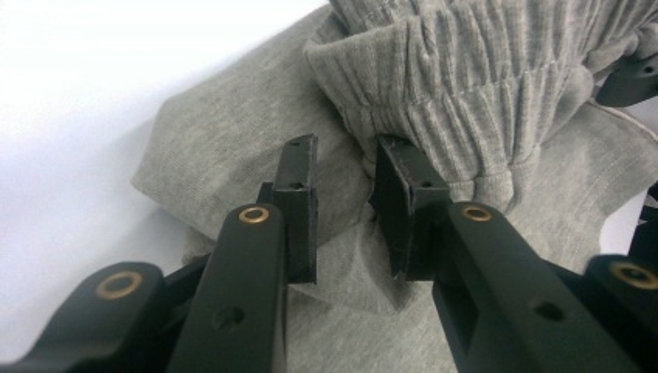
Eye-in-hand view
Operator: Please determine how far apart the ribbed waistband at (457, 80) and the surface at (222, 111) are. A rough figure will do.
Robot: About 8 cm.
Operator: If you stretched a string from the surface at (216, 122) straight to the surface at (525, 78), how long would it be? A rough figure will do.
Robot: Roughly 10 cm.
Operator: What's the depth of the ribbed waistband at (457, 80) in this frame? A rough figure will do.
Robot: Approximately 11 cm.
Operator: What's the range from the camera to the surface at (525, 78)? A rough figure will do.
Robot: I'd estimate 11 cm.
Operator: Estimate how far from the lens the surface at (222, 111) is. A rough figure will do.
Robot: I'd estimate 11 cm.
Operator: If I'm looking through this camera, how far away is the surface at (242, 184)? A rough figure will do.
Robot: Roughly 10 cm.
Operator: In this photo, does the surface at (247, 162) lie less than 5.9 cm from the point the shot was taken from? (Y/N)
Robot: N
